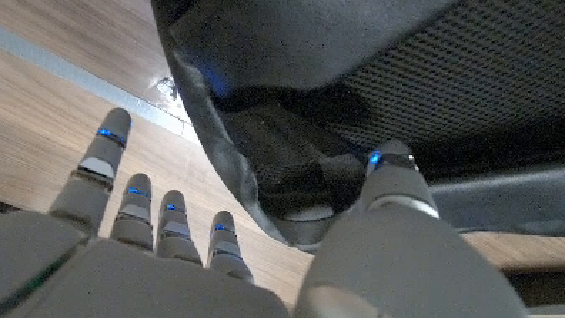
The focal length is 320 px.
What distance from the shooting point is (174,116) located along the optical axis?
0.271 meters

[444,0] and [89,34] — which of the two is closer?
[444,0]

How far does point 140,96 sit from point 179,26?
160 mm

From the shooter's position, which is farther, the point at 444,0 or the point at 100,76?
the point at 100,76

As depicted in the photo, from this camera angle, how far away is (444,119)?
0.168 metres

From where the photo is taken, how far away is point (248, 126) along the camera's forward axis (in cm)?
14.9

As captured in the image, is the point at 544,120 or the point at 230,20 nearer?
the point at 230,20

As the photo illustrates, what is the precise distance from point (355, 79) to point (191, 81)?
0.074 meters

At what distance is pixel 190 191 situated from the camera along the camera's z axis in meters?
0.349

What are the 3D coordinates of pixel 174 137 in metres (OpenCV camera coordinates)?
(-0.102, -0.018, 0.289)

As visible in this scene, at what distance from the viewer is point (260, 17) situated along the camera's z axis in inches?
4.49

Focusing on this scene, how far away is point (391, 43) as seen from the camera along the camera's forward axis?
0.402 ft

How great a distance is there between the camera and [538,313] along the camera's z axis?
406 millimetres

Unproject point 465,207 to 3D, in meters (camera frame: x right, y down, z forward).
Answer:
(0.097, 0.025, 0.180)

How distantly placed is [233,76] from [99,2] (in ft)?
0.458

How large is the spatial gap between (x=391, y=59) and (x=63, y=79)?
247 millimetres

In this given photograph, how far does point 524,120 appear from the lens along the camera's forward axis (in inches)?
6.56
